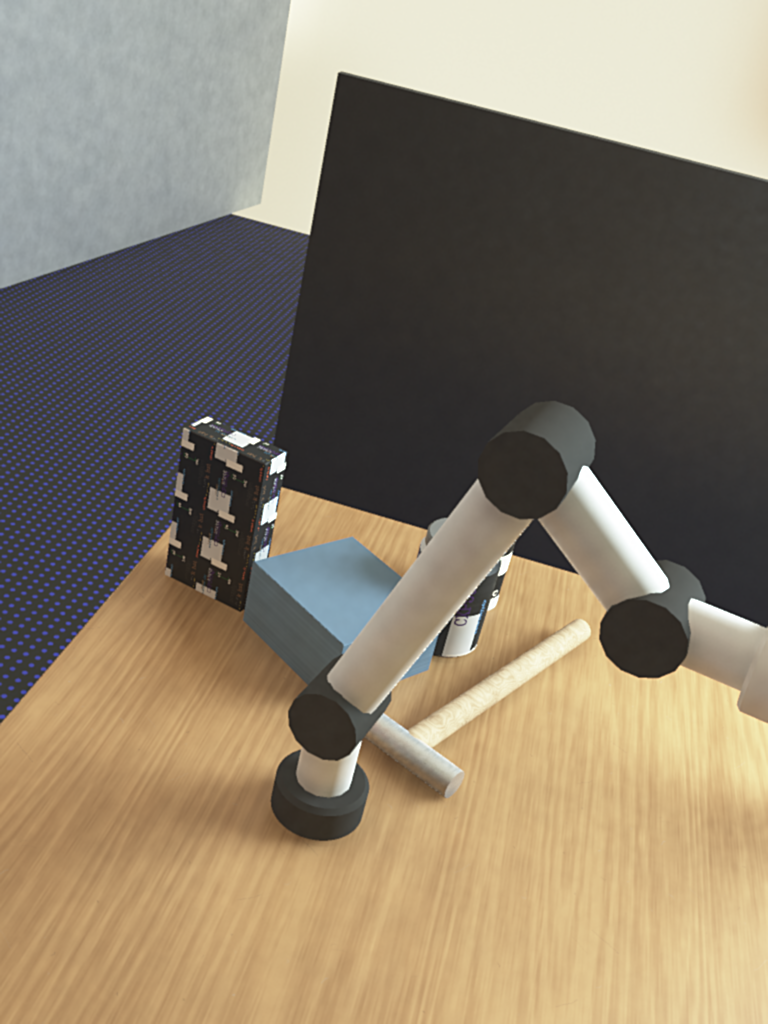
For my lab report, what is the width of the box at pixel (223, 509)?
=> Around 10.2 cm
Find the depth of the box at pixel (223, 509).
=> Around 105.9 cm
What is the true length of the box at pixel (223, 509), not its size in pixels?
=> Around 17.6 cm
